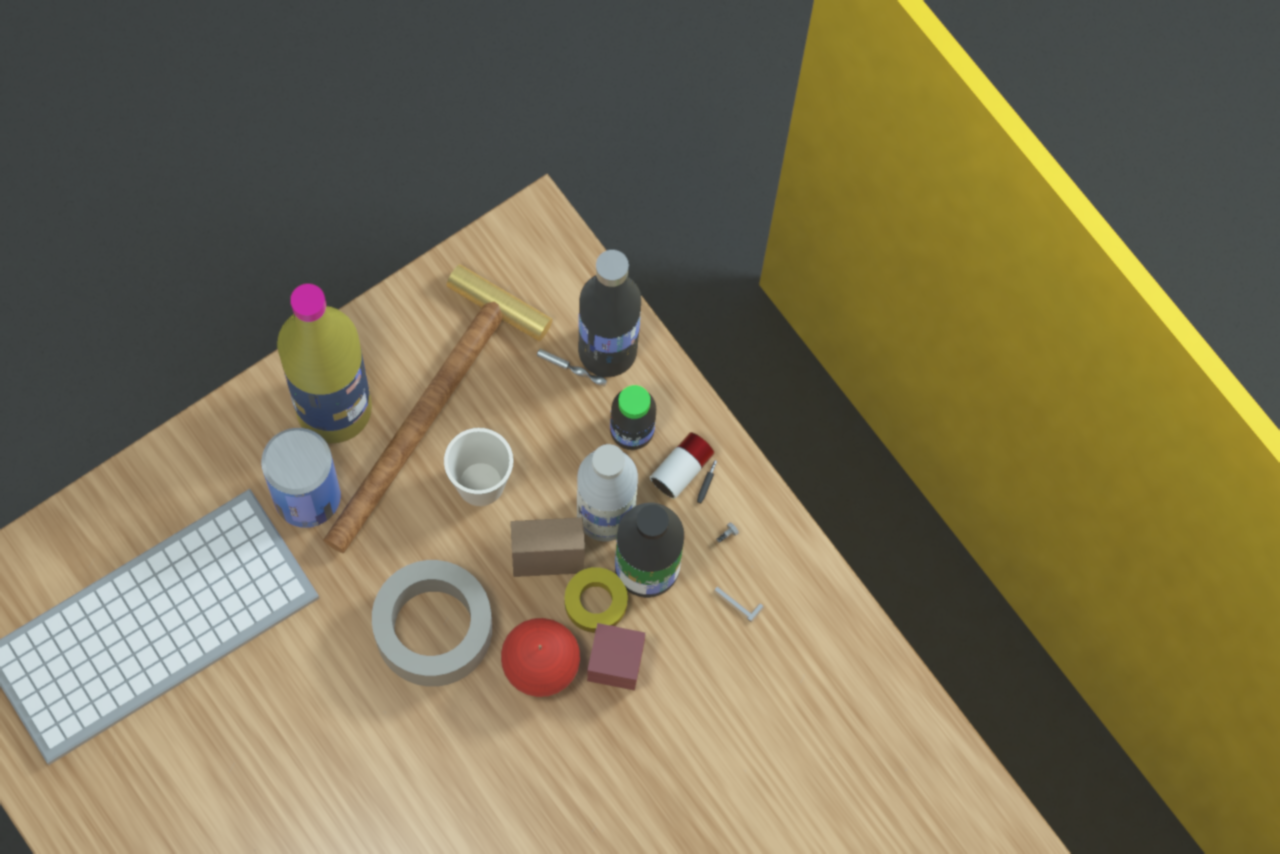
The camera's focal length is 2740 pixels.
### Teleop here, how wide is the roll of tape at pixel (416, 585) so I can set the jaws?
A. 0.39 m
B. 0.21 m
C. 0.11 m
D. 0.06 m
C.

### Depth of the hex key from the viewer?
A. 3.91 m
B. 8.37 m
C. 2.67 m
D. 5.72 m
C.

